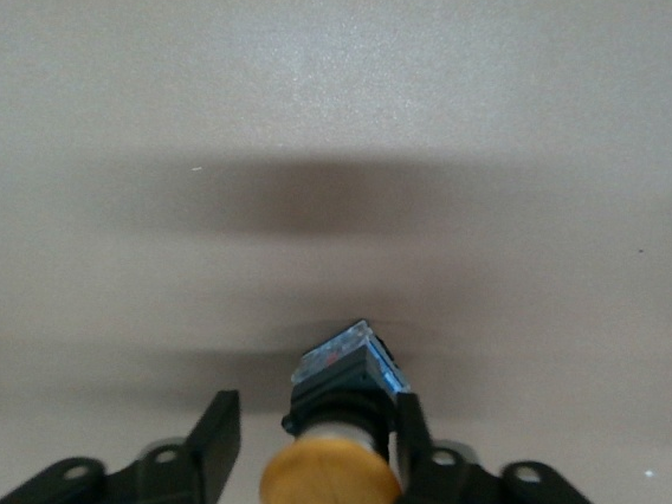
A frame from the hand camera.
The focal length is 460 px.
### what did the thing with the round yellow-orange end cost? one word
Unknown

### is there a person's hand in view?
No, there's no hand in view.

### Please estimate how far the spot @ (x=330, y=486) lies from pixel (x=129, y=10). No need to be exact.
Roughly 17 cm.

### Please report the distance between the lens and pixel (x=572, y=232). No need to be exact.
Roughly 18 cm.

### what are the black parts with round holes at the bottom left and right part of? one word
Gripper

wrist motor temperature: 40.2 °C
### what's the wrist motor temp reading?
The wrist motor reads 40.2 °C.

